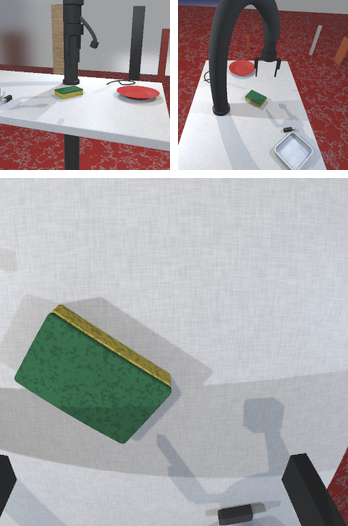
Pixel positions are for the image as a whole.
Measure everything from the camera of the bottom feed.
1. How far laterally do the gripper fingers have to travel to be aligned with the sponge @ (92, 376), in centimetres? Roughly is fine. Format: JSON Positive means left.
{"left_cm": 4}
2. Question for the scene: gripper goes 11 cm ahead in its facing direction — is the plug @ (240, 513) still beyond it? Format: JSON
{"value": true}
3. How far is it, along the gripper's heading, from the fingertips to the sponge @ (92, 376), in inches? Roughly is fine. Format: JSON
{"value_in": 5}
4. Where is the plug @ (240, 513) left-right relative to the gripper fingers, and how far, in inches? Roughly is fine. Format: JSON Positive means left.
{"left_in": -4}
